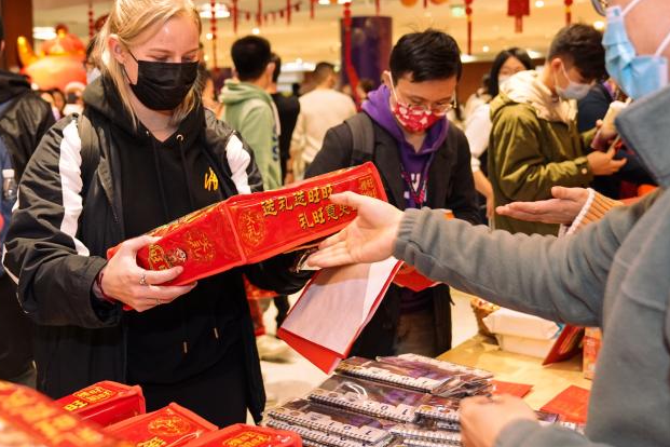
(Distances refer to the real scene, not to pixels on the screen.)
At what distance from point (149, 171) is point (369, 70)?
9.76m

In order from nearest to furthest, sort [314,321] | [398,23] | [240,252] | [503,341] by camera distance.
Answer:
[240,252] < [314,321] < [503,341] < [398,23]

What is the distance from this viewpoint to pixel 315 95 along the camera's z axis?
5771 mm

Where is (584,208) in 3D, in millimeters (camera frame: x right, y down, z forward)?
(551, -35, 1746)

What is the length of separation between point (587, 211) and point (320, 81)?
17.2 feet

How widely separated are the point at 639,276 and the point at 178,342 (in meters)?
1.06

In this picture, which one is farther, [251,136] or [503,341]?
[251,136]

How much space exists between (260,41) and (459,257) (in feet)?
11.4

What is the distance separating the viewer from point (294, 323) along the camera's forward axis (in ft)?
5.41

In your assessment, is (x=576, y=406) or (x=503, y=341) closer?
(x=576, y=406)

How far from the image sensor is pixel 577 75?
3219 millimetres

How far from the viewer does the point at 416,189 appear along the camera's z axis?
243 centimetres

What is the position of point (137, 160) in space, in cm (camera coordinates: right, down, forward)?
(-44, -14, 163)

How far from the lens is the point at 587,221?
1.73 m

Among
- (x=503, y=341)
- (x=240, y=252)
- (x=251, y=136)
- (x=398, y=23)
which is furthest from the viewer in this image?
(x=398, y=23)

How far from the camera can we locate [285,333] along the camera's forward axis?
1652mm

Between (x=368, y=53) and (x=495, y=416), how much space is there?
10624 millimetres

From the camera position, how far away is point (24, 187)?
5.13 feet

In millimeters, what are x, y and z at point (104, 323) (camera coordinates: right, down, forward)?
(-442, 191, 1416)

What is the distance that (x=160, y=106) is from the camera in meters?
1.64

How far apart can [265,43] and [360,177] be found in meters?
3.01

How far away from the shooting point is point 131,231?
1596 mm

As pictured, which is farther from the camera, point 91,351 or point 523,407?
point 91,351
